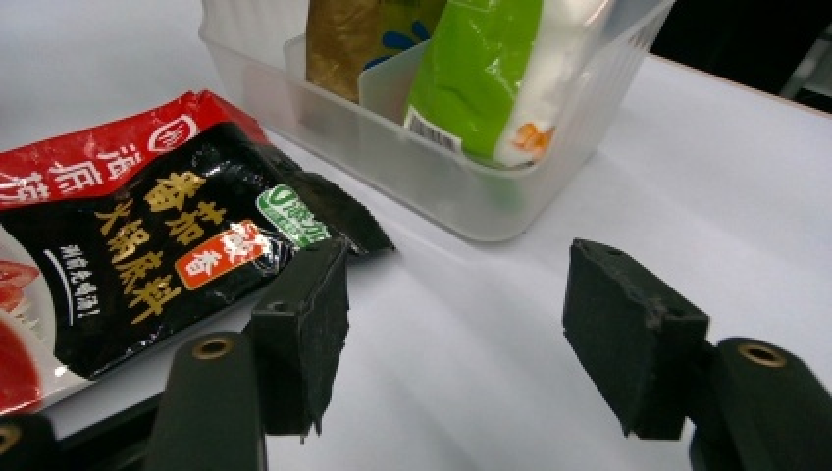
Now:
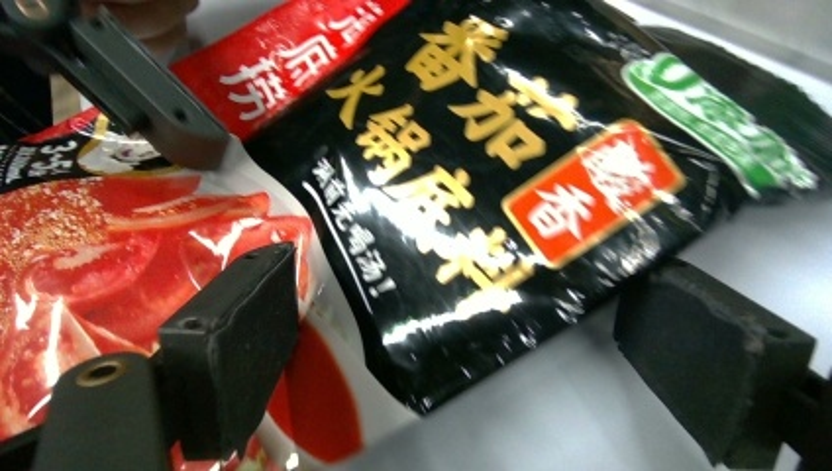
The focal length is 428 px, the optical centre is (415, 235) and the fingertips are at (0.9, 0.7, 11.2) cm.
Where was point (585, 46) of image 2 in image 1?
[243, 185]
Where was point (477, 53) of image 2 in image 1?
[187, 193]
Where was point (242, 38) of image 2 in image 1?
[15, 156]
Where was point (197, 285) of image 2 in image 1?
out of view
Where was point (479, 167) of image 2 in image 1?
[169, 247]
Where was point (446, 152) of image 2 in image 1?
[155, 243]
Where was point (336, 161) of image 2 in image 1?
[86, 249]
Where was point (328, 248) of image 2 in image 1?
[55, 290]
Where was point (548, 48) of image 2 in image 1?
[223, 187]
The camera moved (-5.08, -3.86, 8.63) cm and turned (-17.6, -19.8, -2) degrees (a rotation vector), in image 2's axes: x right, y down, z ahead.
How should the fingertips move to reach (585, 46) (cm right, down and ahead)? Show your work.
Same point in image 1: (243, 185)
Lens distortion: small
Corrected for the turn = (243, 185) rotated by (17.6, 19.8, 2) degrees = (397, 47)
Parallax in x = 397 - 585 = -188 px
Pixels from centre = 397 - 415 = -18 px
Depth = (focal length · move right - pixels from centre · move ahead) / parallax = (428 · (-5.08) - (-18) · 8.63) / (-188) = (-2174.24 - (-155.34)) / (-188) = -2018.9 / (-188) = 10.7 cm
Right of the camera = (x - centre x) · depth / focal length = (585 - 415) · 10.7 / 428 = 4.2 cm
Down from the camera = (y - centre y) · depth / focal length = (46 - 235) · 10.7 / 428 = -4.7 cm
From the fingertips = (right, down, depth) - fingertips = (4.2, -4.7, 10.7) - (0.9, 0.7, 11.2) = (3.3, -5.4, -0.5) cm
Between the fingers? no
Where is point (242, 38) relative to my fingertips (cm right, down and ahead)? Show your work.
Same point in image 1: (15, 156)
Lens distortion: small
Corrected for the turn = (15, 156) rotated by (17.6, 19.8, 2) degrees = (212, 31)
Parallax in x = 212 - 242 = -30 px
Pixels from centre = 212 - 415 = -203 px
Depth = (focal length · move right - pixels from centre · move ahead) / parallax = (428 · (-5.08) - (-203) · 8.63) / (-30) = (-2174.24 - (-1751.89)) / (-30) = -422.35 / (-30) = 14.1 cm
Right of the camera = (x - centre x) · depth / focal length = (242 - 415) · 14.1 / 428 = -5.7 cm
Down from the camera = (y - centre y) · depth / focal length = (38 - 235) · 14.1 / 428 = -6.5 cm
From the fingertips = (right, down, depth) - fingertips = (-5.7, -6.5, 14.1) - (0.9, 0.7, 11.2) = (-6.6, -7.2, 2.9) cm
Between the fingers? no
